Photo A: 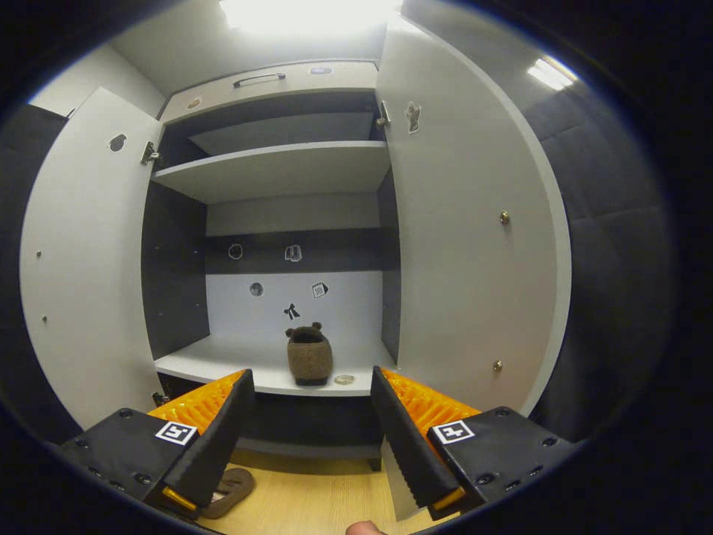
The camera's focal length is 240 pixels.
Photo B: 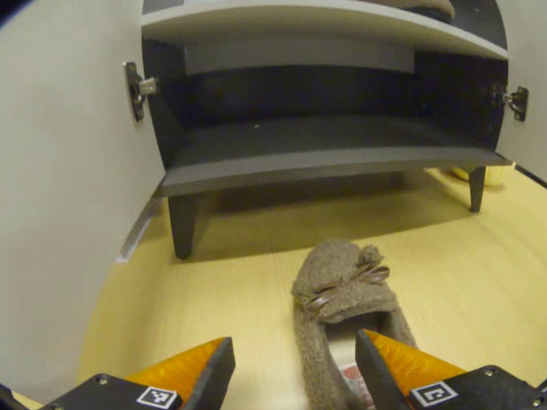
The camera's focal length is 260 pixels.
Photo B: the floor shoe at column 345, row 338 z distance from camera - 20.1 cm.
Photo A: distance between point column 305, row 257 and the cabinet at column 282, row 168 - 25.9 cm.
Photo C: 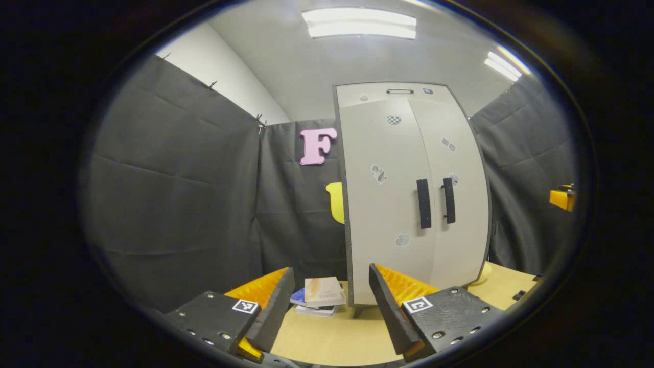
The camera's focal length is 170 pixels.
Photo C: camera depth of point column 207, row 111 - 76.2 cm.
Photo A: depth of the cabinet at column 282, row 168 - 41.9 cm.
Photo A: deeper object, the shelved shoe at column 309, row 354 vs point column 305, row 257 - Point column 305, row 257.
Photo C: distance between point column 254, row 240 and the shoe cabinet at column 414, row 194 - 105.5 cm.
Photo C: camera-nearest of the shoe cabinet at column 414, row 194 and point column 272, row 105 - The shoe cabinet at column 414, row 194.
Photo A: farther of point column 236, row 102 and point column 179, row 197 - Point column 179, row 197.
